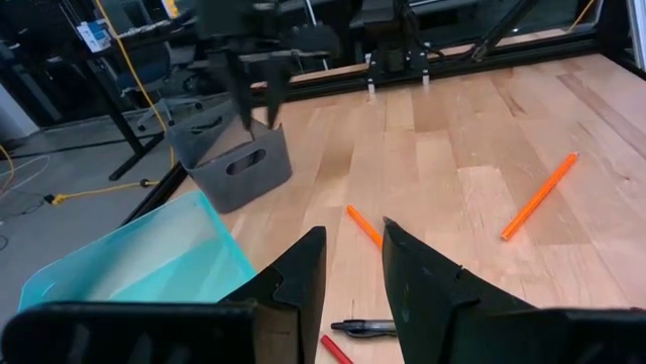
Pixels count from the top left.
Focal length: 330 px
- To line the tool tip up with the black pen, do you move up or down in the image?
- Down.
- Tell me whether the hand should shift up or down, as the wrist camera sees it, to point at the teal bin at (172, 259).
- Down.
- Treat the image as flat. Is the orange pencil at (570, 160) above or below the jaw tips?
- Above.
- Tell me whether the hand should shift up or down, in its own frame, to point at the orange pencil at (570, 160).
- Down.
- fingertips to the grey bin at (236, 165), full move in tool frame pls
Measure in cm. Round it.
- Left 13 cm, then down 7 cm, then forward 32 cm.
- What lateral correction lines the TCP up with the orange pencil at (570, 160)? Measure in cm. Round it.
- Right 27 cm.
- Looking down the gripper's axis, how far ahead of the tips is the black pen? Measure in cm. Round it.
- Approx. 11 cm.
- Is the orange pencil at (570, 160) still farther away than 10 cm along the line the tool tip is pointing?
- Yes.
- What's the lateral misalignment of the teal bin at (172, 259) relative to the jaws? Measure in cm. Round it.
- Left 20 cm.
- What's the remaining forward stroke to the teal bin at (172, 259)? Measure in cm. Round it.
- Approx. 25 cm.
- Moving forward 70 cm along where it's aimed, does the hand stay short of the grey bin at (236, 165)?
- No.
